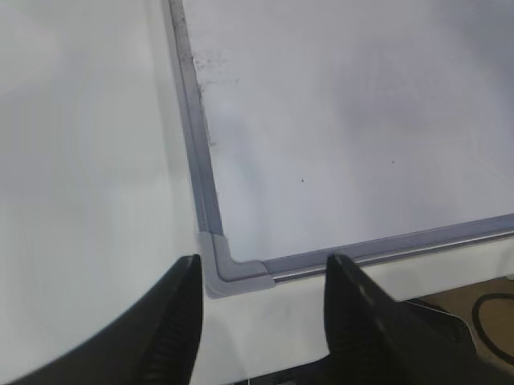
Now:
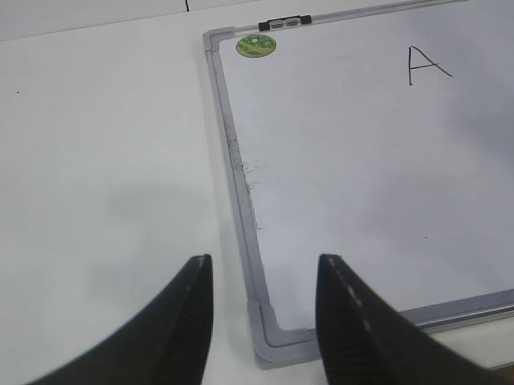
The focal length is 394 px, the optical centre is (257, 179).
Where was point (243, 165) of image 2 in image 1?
[193, 57]
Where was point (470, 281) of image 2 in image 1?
[429, 213]
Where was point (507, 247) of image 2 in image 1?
[472, 176]
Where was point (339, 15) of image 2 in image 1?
out of view
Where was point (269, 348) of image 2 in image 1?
[221, 282]
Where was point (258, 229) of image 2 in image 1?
[211, 145]
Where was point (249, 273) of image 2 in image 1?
[200, 198]
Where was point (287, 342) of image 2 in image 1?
[240, 275]
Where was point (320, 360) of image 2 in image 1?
[272, 291]
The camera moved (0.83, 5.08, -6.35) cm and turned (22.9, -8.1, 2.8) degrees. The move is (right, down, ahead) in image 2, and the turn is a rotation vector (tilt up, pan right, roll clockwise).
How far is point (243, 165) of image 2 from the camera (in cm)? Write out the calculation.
Same point in image 1: (193, 57)
Lens distortion: small
Corrected for the turn = (193, 57) rotated by (-22.9, 8.1, -2.8) degrees = (250, 221)
Shift in y = 221 − 165 = 56 px
Pixels from centre = 221 − 179 = 42 px
Depth = (focal length × move down − pixels from centre × move ahead) / shift = (394 × 5.08 − 42 × (-6.35)) / 56 = (2001.52 − (-266.7)) / 56 = 2268.22 / 56 = 40.5 cm
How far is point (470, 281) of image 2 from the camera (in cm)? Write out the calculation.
Same point in image 1: (429, 213)
Lens distortion: small
Corrected for the turn = (429, 213) rotated by (-22.9, 8.1, -2.8) degrees = (535, 385)
Shift in y = 385 − 281 = 104 px
Pixels from centre = 385 − 179 = 206 px
Depth = (focal length × move down − pixels from centre × move ahead) / shift = (394 × 5.08 − 206 × (-6.35)) / 104 = (2001.52 − (-1308.1)) / 104 = 3309.62 / 104 = 31.8 cm
